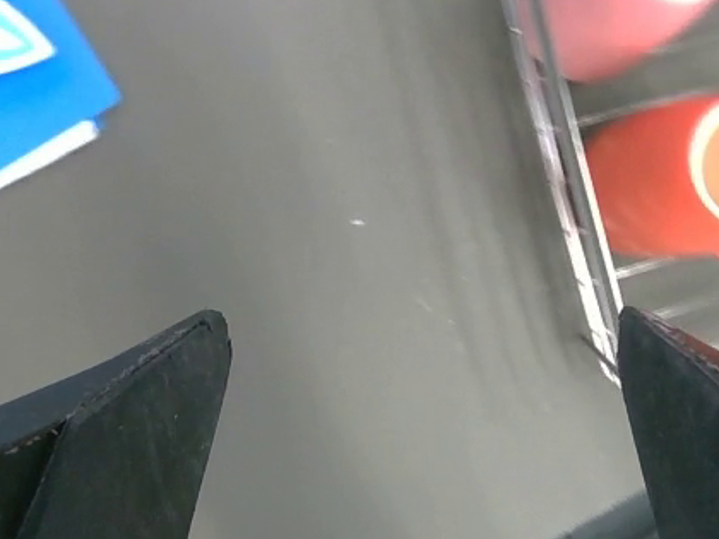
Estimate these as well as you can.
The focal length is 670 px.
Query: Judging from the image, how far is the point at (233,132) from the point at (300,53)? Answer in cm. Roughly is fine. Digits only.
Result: 6
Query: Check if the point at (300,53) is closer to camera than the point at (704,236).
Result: No
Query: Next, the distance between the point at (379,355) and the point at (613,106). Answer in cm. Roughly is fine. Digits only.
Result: 21
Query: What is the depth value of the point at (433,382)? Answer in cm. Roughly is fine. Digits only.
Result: 40
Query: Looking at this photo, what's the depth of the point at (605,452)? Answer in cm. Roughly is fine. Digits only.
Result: 41
